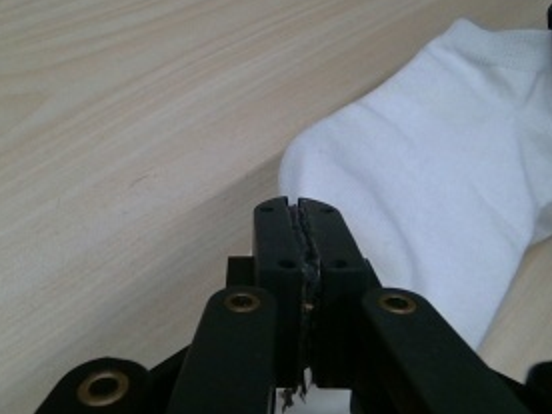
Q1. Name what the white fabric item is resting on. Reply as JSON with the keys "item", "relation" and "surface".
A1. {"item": "white sock", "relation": "on", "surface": "light wood-grain tabletop"}

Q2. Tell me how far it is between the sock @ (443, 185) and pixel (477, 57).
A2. 66 millimeters

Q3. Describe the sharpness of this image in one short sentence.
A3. The image is a little soft and lacks fine detail.

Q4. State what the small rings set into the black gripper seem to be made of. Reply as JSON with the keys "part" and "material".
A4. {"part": "small rings on the gripper", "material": "brass-coloured metal"}

